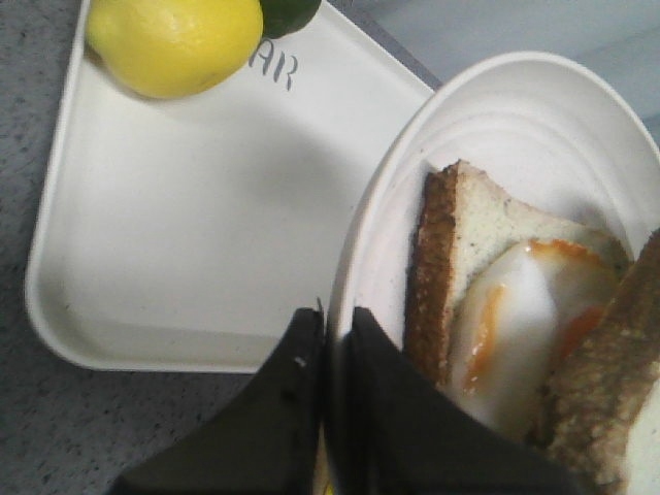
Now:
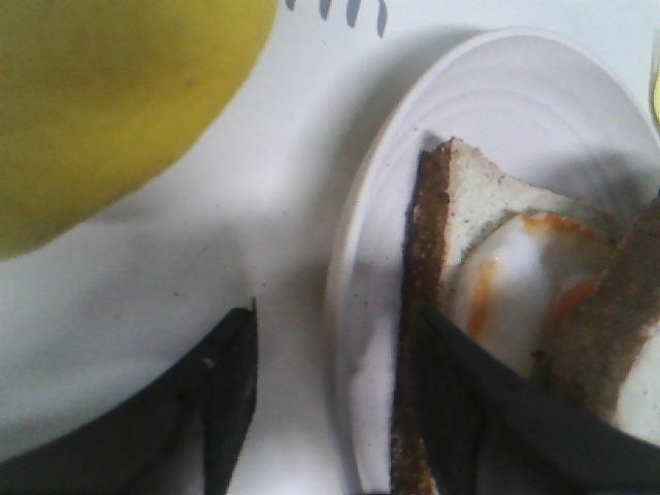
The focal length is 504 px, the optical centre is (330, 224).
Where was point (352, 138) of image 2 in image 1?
[264, 125]
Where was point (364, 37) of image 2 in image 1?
[272, 86]
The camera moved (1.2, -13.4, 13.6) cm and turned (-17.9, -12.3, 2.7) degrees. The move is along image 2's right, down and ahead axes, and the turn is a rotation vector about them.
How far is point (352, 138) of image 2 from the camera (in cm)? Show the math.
Same point in image 1: (264, 125)
Lens distortion: small
Corrected for the turn = (264, 125) rotated by (17.9, 12.3, -2.7) degrees = (363, -54)
Parallax in y = -54 - 138 = -192 px
Pixels from centre = -54 - 224 = -278 px
Depth = (focal length * move down - pixels from centre * move ahead) / parallax = (504 * (-13.4) - (-278) * 13.6) / (-192) = (-6753.6 - (-3780.8)) / (-192) = -2972.8 / (-192) = 15.5 cm
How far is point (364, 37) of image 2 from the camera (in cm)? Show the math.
Same point in image 1: (272, 86)
Lens distortion: small
Corrected for the turn = (272, 86) rotated by (17.9, 12.3, -2.7) degrees = (369, -105)
Parallax in y = -105 - 37 = -142 px
Pixels from centre = -105 - 224 = -329 px
Depth = (focal length * move down - pixels from centre * move ahead) / parallax = (504 * (-13.4) - (-329) * 13.6) / (-142) = (-6753.6 - (-4474.4)) / (-142) = -2279.2 / (-142) = 16.1 cm
